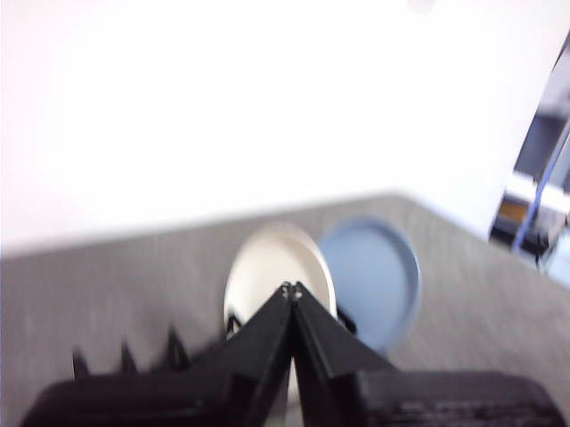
- What distance is the surface at (164, 329) from the camera at in centimetres? Digits only.
= 59.7
- Range to the surface at (59, 65) in centimetres? Digits only.
= 62.5
- From where this photo was taken, how far away is the surface at (239, 105) in centimetres? Digits only.
= 81.4
- Which object has the greater depth, the surface at (456, 366) or the surface at (181, 346)?
= surface at (456, 366)
- Find the distance between the surface at (205, 340) and the camera. [centimetres] Digits only.
= 59.5
- Can you measure the surface at (239, 105) to the surface at (205, 340) in centimetres? Digits only.
= 46.1
